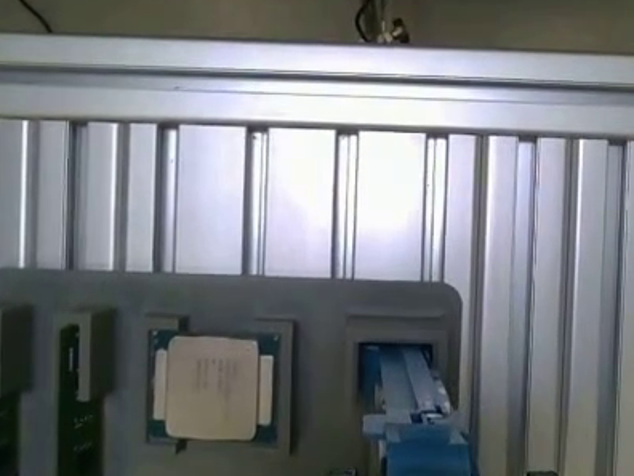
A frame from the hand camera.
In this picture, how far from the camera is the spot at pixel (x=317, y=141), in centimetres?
~27.9 centimetres
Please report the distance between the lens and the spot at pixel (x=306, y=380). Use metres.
~0.267 metres
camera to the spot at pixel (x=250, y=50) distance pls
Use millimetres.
~280 millimetres
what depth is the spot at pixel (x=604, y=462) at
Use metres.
~0.263 metres
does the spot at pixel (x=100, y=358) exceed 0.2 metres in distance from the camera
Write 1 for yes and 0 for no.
1
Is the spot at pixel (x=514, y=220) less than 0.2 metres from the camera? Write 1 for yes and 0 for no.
0
